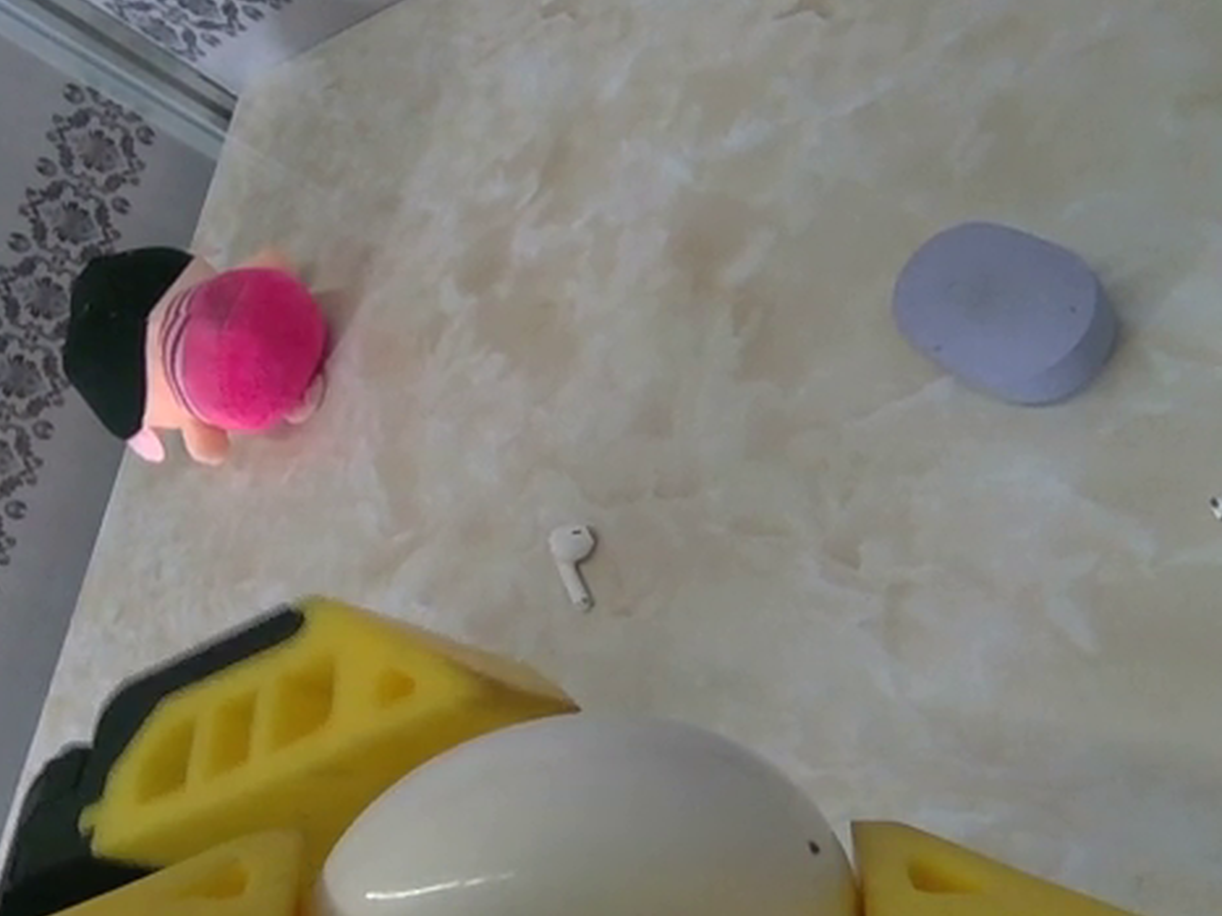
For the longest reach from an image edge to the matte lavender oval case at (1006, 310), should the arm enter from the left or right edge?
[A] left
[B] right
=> [A] left
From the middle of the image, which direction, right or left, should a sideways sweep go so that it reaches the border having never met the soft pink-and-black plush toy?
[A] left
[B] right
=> [B] right
